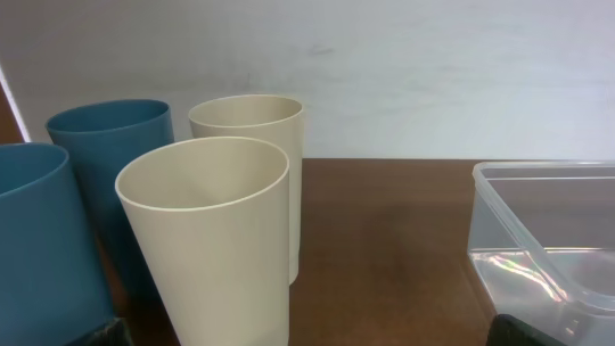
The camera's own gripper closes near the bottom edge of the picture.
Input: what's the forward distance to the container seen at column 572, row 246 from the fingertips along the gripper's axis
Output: Approx. 265 mm.
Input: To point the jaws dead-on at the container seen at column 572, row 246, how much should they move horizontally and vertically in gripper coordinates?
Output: 277 mm right / 140 mm down.
